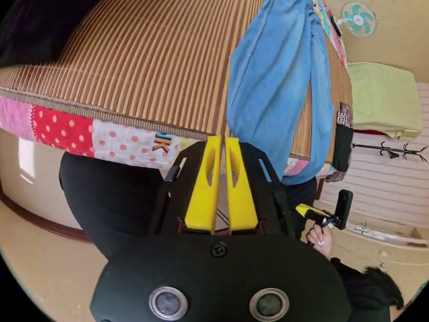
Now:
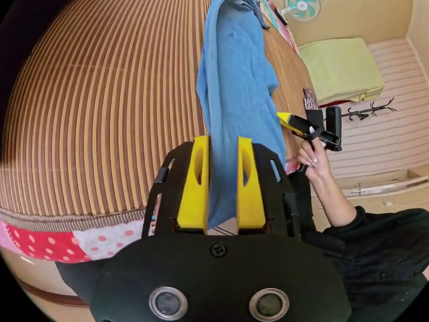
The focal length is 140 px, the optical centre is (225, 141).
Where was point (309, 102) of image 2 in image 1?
[343, 116]
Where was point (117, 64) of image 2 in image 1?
[167, 23]
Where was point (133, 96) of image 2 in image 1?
[174, 47]
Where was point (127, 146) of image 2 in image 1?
[159, 77]
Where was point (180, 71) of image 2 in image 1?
[215, 41]
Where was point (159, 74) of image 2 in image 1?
[198, 38]
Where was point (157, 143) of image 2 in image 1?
[181, 83]
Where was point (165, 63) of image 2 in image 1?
[205, 32]
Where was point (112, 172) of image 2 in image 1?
[141, 90]
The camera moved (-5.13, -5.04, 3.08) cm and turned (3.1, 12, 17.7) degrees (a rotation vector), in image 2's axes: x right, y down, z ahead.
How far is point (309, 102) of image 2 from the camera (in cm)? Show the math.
Same point in image 1: (343, 116)
Lens distortion: too large to triangulate
Estimated depth ≈ 80.3 cm
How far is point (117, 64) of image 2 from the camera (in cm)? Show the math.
Same point in image 1: (167, 23)
Lens distortion: too large to triangulate
Estimated depth ≈ 12.2 cm
